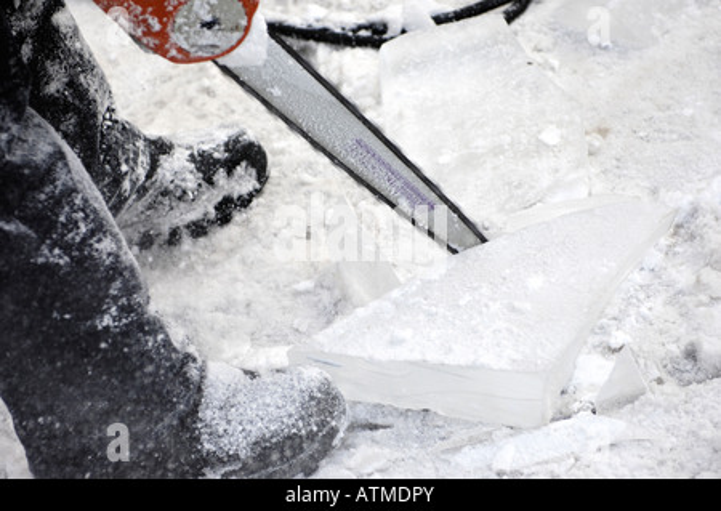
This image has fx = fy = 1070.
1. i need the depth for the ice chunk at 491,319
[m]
The ice chunk at 491,319 lies at roughly 1.21 m from the camera.
